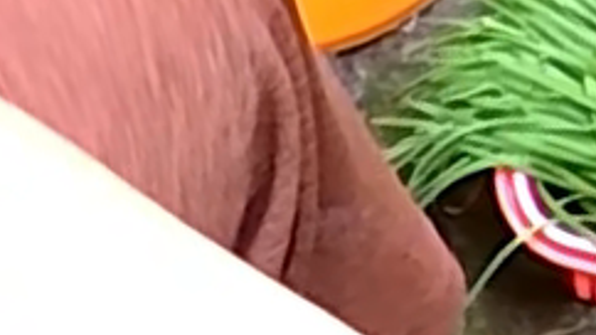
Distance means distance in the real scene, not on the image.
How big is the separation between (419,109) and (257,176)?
13.43 inches

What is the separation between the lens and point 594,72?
0.699m

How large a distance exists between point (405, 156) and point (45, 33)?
0.405 m

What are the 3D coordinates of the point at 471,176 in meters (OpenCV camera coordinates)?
(0.081, 0.004, 0.686)

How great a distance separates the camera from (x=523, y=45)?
70.4 centimetres

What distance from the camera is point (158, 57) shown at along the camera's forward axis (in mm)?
324

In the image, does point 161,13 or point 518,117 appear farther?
point 518,117

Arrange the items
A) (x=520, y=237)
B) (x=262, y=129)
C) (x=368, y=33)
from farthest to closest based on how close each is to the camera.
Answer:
(x=368, y=33) → (x=520, y=237) → (x=262, y=129)

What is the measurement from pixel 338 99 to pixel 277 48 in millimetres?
136

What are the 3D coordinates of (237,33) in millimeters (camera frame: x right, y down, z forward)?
(-14, -30, 339)

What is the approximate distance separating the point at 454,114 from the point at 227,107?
1.214 feet

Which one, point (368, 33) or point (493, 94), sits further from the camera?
point (368, 33)

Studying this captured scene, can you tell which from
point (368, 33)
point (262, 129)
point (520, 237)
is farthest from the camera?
point (368, 33)

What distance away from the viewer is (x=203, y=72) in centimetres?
33.2

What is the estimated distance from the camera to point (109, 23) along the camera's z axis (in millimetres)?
319

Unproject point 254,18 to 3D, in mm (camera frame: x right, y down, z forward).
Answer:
(-10, -34, 344)

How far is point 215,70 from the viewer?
0.334 metres

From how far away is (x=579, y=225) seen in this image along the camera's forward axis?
26.50 inches

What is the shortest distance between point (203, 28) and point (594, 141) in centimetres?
39.4

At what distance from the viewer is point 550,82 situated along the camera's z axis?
27.24 inches

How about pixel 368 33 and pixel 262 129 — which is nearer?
pixel 262 129

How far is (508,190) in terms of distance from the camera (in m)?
0.679

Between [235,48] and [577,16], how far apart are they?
0.399 meters
